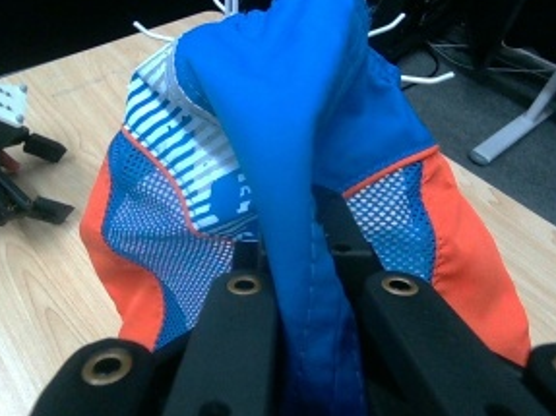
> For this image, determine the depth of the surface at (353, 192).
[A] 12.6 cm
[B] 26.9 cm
[A]
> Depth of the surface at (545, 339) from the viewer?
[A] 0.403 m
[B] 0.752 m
[A]
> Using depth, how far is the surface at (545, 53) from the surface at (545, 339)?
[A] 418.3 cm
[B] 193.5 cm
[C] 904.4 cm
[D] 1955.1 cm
[B]
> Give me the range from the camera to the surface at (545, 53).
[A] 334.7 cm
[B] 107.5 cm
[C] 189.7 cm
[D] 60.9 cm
[C]
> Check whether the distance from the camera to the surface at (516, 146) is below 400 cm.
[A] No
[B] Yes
[B]
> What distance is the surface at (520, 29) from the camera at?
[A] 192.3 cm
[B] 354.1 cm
[A]
